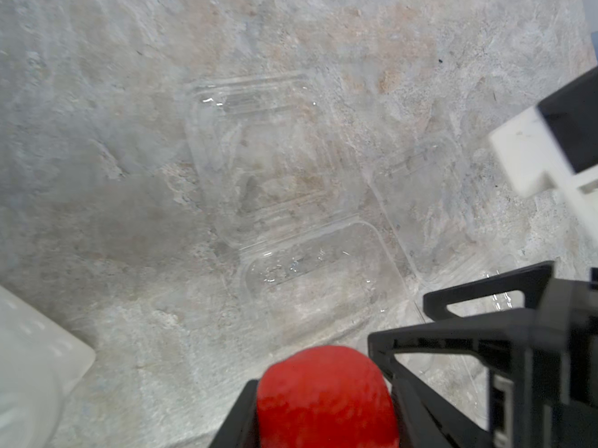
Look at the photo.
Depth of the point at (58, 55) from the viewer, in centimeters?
around 18.6cm
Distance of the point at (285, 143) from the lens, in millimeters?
around 222mm
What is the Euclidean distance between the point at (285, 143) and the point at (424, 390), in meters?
around 0.168m
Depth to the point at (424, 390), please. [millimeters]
around 134mm
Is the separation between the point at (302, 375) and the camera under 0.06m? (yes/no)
no
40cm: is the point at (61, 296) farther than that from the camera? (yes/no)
no
